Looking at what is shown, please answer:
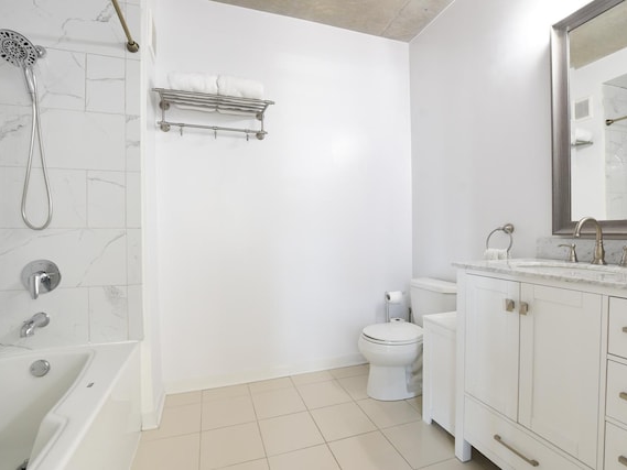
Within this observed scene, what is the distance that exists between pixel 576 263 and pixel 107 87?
7.56 ft

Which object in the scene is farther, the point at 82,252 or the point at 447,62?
the point at 447,62

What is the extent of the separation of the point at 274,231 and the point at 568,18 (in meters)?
1.86

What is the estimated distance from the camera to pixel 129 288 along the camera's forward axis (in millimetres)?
1545

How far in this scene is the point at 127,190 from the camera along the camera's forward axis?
1527 mm

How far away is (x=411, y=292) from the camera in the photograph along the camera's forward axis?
6.95 feet

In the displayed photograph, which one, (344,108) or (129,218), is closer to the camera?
(129,218)

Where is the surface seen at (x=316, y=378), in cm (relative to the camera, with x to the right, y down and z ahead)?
(2, 100, 213)

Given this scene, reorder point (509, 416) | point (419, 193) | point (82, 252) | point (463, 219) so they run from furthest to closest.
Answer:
point (419, 193) → point (463, 219) → point (82, 252) → point (509, 416)

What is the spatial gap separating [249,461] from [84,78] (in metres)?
1.96

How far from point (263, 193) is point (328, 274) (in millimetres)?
758

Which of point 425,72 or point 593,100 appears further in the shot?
point 425,72

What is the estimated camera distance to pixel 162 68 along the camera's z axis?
1.88 metres

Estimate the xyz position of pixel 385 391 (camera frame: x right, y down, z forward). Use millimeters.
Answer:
(432, 944, 1829)

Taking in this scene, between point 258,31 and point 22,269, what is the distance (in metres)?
1.93

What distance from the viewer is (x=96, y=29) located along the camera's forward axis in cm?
148

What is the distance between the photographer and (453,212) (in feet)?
6.69

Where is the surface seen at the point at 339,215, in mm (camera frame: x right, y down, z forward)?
(198, -147, 2269)

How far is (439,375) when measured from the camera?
4.96 ft

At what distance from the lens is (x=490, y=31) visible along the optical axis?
1.74 metres

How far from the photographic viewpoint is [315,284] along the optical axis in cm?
222

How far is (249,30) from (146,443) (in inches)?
98.0

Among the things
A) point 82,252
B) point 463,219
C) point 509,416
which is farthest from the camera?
point 463,219
